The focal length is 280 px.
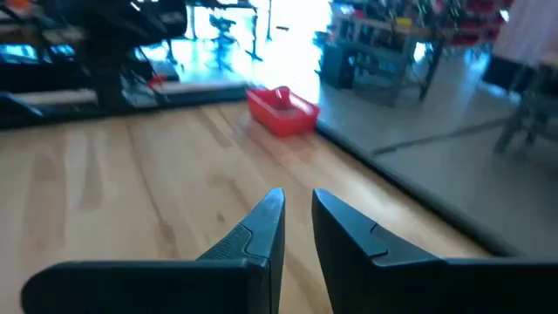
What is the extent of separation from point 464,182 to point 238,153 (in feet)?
6.782

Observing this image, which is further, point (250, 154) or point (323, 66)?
point (323, 66)

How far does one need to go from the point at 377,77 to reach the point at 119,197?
150.50 inches

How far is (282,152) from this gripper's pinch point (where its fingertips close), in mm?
425

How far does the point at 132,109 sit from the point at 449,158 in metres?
2.441

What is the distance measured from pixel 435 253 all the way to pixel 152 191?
0.385 m

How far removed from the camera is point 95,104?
1.926ft

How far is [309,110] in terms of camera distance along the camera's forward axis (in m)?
0.613

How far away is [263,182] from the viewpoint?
447 mm

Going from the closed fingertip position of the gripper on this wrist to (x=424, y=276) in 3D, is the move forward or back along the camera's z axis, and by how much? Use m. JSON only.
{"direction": "back", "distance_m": 0.066}

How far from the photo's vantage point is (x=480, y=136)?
2764 millimetres

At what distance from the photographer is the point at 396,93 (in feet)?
10.820

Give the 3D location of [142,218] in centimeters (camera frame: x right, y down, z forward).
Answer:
(-17.1, 7.8, 35.8)

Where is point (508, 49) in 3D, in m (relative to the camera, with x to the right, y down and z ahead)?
(2.950, -1.369, 3.617)

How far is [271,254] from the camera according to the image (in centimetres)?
6.2

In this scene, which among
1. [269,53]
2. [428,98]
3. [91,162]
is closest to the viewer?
[91,162]

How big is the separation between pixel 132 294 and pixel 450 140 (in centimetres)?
305.4

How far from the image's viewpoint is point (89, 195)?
1.258ft

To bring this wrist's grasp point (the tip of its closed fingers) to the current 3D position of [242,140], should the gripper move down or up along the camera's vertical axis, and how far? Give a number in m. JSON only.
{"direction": "up", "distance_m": 0.049}

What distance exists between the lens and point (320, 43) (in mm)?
4032

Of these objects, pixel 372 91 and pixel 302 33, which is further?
pixel 302 33

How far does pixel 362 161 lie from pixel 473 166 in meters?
2.227

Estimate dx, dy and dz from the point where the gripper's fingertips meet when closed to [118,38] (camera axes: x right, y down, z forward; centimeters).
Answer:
(-19.3, -15.2, 21.2)

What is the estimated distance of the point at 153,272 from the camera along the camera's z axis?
3.4 centimetres

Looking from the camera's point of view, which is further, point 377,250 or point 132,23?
point 132,23

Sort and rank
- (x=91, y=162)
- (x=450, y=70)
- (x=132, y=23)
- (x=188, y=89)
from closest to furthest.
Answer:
(x=132, y=23), (x=91, y=162), (x=188, y=89), (x=450, y=70)

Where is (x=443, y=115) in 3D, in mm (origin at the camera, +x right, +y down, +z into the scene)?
(1850, -457, 3181)
